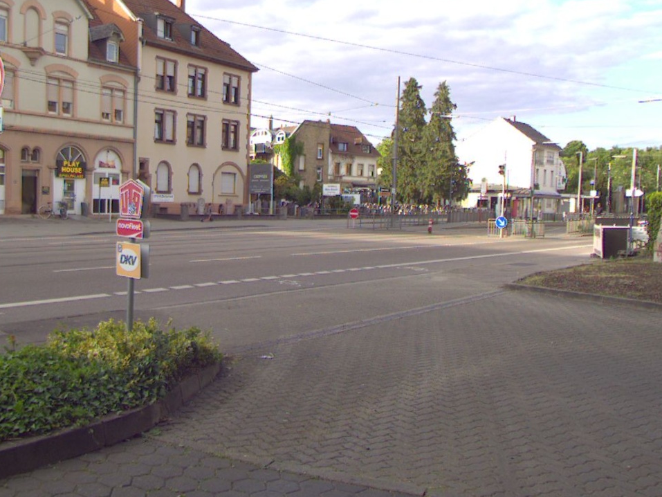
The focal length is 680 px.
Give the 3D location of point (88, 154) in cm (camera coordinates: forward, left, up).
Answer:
(3990, 1486, 557)

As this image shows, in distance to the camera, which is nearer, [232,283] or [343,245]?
[232,283]

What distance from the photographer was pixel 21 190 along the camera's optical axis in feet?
120

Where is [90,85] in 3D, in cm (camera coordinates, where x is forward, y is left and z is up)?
(3970, 1468, 956)

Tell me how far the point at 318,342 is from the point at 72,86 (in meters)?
35.4

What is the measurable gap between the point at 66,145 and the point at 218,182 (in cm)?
1418

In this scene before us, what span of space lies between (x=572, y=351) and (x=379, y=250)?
14888mm

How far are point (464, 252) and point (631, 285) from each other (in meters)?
11.3

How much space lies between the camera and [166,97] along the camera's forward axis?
45.3 m

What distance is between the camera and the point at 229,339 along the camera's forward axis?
332 inches

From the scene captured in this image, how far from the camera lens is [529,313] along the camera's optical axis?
35.5 ft

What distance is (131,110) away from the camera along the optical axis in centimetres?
4260

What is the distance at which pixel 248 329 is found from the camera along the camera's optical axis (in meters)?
9.26

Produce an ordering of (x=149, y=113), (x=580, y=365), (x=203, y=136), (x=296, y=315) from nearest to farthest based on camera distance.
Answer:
1. (x=580, y=365)
2. (x=296, y=315)
3. (x=149, y=113)
4. (x=203, y=136)

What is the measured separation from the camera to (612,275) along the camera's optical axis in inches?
563

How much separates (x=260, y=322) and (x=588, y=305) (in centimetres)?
544

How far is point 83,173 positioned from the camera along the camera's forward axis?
1571 inches

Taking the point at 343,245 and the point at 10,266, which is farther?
the point at 343,245

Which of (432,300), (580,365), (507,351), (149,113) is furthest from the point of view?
(149,113)

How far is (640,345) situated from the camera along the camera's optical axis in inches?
332

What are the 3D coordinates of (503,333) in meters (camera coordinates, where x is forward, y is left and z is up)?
(9.21, -2.15, -1.04)

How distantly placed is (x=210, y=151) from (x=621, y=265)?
37422 mm

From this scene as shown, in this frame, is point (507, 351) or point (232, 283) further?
point (232, 283)
